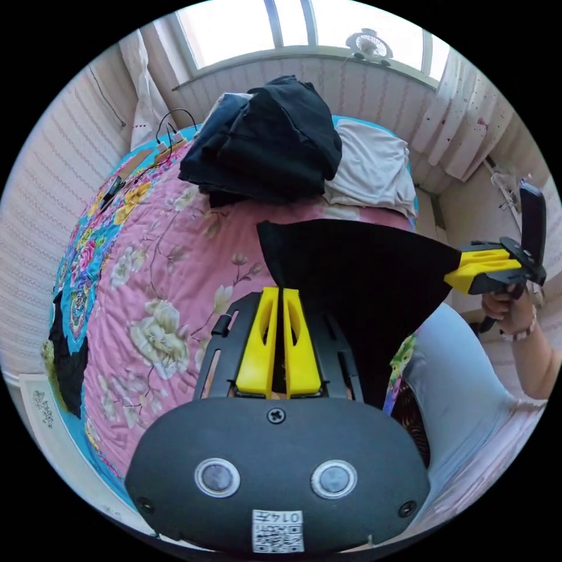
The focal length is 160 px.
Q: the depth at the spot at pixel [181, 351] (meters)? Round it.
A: 0.30 m
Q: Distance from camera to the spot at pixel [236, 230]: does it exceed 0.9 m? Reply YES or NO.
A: NO
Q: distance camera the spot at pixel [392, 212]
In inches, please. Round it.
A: 14 in
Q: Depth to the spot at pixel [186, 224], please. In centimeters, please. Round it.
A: 39 cm
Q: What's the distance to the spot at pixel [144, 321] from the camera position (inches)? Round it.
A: 13 in
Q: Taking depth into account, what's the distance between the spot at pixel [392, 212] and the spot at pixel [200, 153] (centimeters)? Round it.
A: 47 cm
